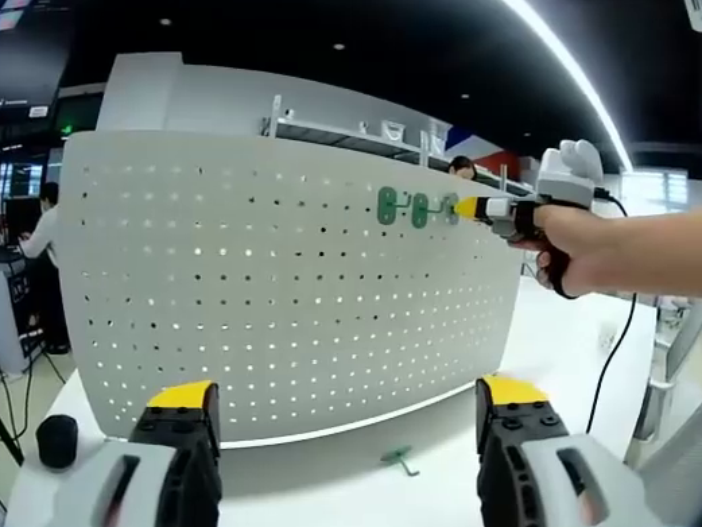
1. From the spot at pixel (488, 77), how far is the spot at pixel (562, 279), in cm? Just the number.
318.7
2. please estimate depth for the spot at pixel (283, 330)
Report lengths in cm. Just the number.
30.0
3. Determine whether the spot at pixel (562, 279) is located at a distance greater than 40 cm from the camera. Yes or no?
no
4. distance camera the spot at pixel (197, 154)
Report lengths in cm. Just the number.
22.8
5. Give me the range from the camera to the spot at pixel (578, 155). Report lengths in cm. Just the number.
20.3
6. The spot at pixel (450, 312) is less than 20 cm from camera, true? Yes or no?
no
